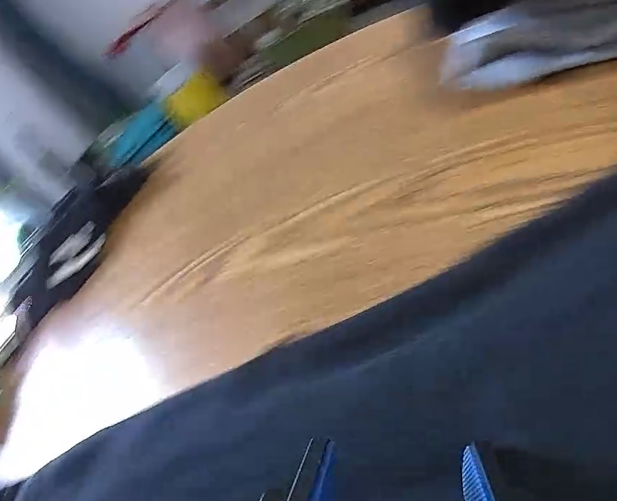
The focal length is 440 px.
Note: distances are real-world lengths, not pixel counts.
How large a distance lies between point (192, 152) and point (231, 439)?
48.4cm

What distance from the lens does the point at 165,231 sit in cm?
46.2

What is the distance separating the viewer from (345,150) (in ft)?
1.115

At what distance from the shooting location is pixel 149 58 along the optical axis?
255.2cm

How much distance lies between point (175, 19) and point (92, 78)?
2.908 ft

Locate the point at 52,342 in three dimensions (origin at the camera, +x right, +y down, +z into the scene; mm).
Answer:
(-356, 104, 517)

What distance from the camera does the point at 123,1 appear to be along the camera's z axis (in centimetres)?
236.7

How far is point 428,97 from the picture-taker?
32.9 cm

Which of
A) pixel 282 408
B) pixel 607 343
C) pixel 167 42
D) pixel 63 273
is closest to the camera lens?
pixel 607 343

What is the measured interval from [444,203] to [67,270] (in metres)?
0.510

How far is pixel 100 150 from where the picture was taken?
261.7cm

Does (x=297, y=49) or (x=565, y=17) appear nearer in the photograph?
(x=565, y=17)

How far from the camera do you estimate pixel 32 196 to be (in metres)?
2.431

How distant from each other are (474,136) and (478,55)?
7.8 cm

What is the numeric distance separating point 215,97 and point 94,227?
2079mm

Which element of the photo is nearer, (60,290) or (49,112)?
(60,290)

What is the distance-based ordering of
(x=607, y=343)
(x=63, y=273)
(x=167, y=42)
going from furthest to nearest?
(x=167, y=42) → (x=63, y=273) → (x=607, y=343)

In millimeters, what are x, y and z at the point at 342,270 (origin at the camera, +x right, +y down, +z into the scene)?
(19, 12, 249)

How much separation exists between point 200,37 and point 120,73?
71.3cm

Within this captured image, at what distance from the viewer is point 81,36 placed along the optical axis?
252.8cm

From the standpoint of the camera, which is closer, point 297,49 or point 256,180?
point 256,180

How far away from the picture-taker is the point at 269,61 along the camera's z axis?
2068 mm

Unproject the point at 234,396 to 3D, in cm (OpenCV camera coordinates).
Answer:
(-4.0, 7.4, 21.7)
